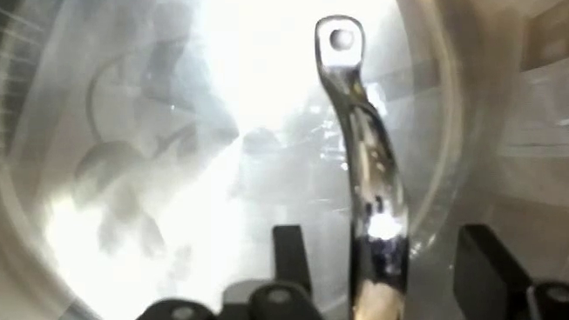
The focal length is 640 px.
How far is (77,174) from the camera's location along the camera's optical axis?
285 mm

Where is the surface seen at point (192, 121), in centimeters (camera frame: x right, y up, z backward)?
(-4.3, 1.8, -29.7)

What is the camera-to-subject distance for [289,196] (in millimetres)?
306

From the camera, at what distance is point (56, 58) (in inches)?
10.67

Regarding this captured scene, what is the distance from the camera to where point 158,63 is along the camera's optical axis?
11.38 inches

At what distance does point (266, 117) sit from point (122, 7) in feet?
0.262

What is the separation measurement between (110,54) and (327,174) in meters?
0.113

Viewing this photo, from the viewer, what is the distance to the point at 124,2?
27.9 centimetres

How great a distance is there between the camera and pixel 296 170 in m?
0.305

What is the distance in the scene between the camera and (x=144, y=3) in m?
0.282

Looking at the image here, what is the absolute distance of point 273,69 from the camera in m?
0.300

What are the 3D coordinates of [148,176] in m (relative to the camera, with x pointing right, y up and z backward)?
(-0.063, -0.008, -0.296)

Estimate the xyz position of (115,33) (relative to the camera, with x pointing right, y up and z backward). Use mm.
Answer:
(-74, 55, -281)

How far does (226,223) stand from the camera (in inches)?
11.99
